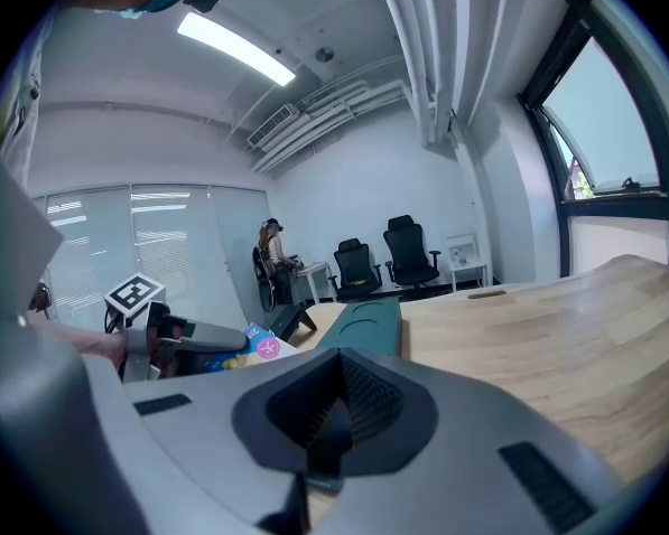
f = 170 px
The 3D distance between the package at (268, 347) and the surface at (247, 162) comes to 363 centimetres.
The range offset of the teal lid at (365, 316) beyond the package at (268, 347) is 18 centimetres.
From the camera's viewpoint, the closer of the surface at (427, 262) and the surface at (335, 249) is the surface at (427, 262).
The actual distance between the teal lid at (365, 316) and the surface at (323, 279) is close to 266 centimetres.
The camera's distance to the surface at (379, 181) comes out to 223 centimetres.
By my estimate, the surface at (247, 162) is 272 centimetres from the camera.
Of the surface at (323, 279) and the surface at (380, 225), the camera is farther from the surface at (323, 279).
